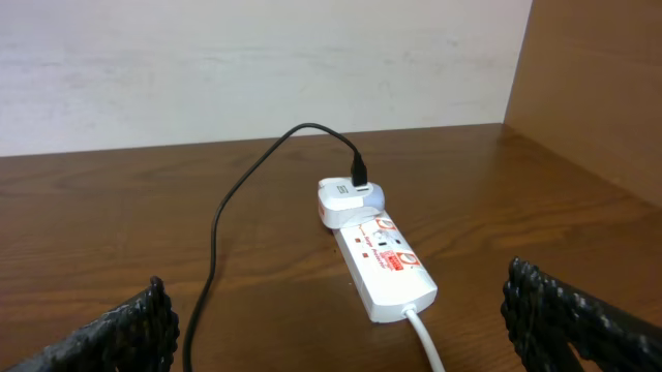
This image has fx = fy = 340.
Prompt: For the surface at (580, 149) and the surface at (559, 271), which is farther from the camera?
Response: the surface at (580, 149)

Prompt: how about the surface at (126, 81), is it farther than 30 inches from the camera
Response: no

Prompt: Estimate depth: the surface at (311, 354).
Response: 10.1 inches

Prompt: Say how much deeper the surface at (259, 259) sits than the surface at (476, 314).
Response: 2.1 inches

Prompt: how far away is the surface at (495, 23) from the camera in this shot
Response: 23.9 inches

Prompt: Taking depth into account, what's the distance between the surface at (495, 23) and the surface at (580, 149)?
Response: 10.5 inches

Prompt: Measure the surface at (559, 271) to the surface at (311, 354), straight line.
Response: 10.5 inches

